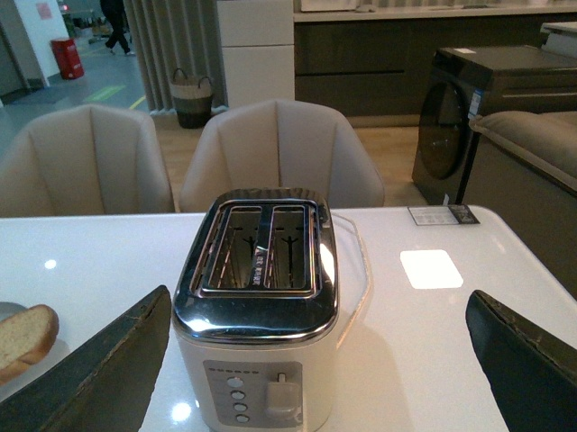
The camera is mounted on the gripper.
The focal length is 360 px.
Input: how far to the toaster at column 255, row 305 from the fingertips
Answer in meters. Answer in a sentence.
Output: The toaster at column 255, row 305 lies roughly 0.216 m from the fingertips.
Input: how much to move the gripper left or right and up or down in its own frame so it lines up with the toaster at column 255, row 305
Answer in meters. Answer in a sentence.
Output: The sideways and vertical offset from the gripper's axis to the toaster at column 255, row 305 is 0.037 m to the left and 0.148 m down.
